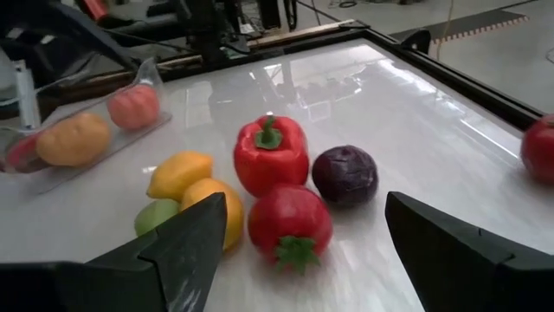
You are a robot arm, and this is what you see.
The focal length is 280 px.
The span of the dark purple round vegetable from edge to edge is 59 mm.
The estimated depth of the tomato at (289,217) from the camera is 206 mm.
As the crow flies, the red pepper at (272,161) to the tomato at (289,217) is 66 mm.
The tomato at (289,217) has a width of 64 mm.
